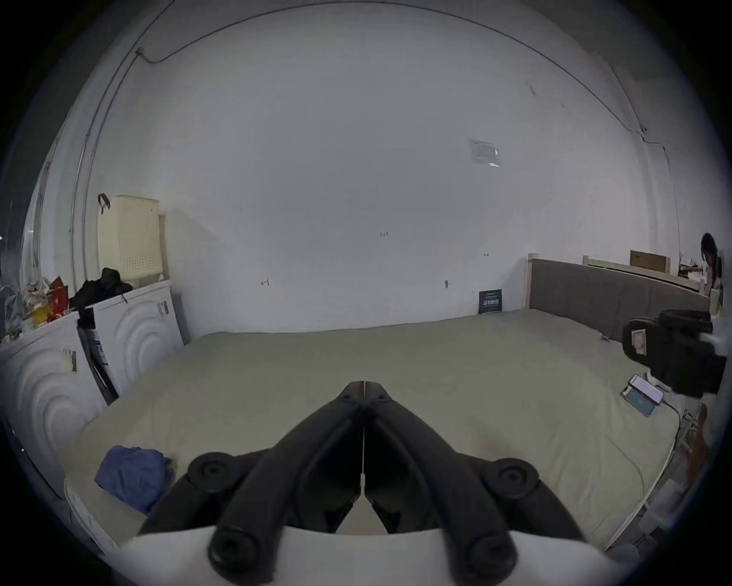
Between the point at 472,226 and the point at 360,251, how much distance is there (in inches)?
25.52

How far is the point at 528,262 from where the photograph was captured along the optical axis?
1.122 m

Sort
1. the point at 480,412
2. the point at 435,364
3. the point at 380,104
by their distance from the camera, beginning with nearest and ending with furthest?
the point at 480,412, the point at 435,364, the point at 380,104

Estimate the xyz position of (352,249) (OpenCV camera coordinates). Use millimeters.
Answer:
(-73, -221, 1063)

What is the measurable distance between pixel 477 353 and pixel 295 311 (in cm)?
87.9

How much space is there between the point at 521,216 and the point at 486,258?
1.347 feet

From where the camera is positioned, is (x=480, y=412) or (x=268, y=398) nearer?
(x=480, y=412)

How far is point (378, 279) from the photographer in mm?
1104

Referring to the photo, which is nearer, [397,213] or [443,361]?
[443,361]

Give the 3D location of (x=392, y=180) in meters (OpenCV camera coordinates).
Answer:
(0.130, -0.582, 1.006)

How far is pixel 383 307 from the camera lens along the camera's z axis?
113.4 cm

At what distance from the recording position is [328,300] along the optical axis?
110.2 cm

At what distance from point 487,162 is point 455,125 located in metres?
0.295

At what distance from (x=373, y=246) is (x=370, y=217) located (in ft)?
0.485

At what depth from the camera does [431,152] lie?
987 mm

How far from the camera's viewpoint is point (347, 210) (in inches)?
40.17

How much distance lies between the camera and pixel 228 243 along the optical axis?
0.996 meters

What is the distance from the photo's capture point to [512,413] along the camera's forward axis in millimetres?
397

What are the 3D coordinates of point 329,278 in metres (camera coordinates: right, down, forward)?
(-0.187, -0.078, 1.082)

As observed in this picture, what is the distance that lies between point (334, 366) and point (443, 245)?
0.822 m

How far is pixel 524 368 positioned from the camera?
556 millimetres

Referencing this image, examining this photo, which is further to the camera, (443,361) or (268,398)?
(443,361)

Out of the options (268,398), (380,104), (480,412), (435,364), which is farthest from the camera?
(380,104)
